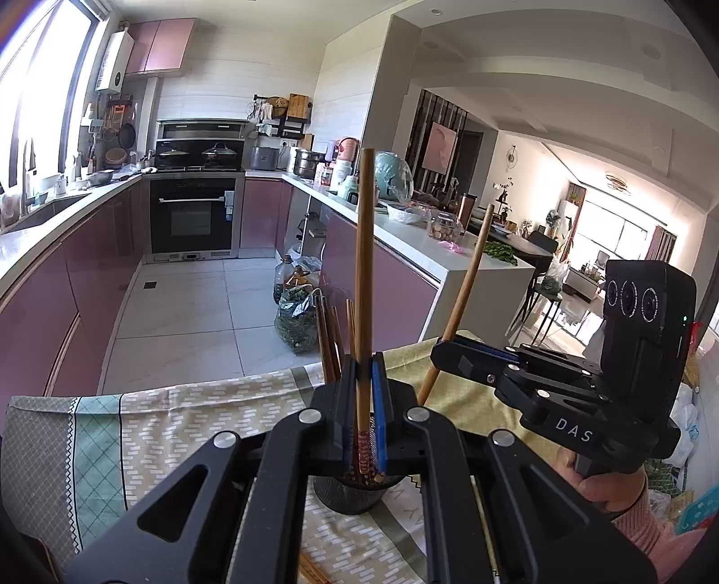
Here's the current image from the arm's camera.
direct distance the spot at (236, 187)–the patterned green-and-beige cloth at (180, 413) = 7.0 ft.
distance to the spot at (219, 193) minus distance to the patterned green-and-beige cloth at (180, 413) = 5.5 ft.
depth to the spot at (236, 187) = 6.5 ft.
the spot at (272, 62) z-depth = 6.3 ft.
distance from the spot at (236, 113) to the spot at (265, 293) = 5.9 ft.
camera depth of the spot at (511, 205) = 15.1 ft.
more distant of the spot at (295, 123) / the spot at (265, 293) = The spot at (295, 123).
camera depth of the spot at (236, 113) = 6.8 ft.
